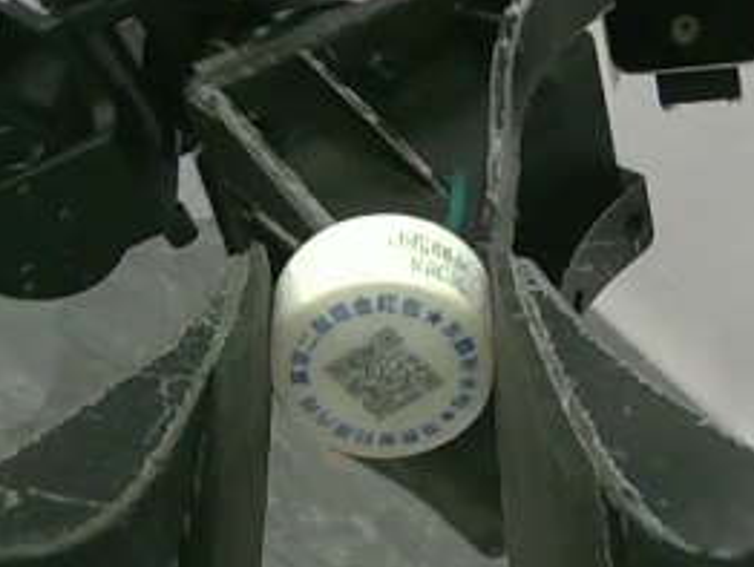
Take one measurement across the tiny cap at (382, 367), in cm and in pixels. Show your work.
Actual span: about 3.2 cm
Edges: (382, 214), (382, 456)
Span in the image = 456 - 214 = 242 px
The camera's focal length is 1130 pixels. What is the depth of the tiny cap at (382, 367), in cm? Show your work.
Depth = focal length * actual span / span in the image = 1130 * 3.2 / 242 = 14.9 cm
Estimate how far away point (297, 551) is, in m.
0.62
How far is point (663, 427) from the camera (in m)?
0.09
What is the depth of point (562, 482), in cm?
7.9
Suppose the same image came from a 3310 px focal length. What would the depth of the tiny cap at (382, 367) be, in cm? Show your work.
Depth = focal length * actual span / span in the image = 3310 * 3.2 / 242 = 43.8 cm
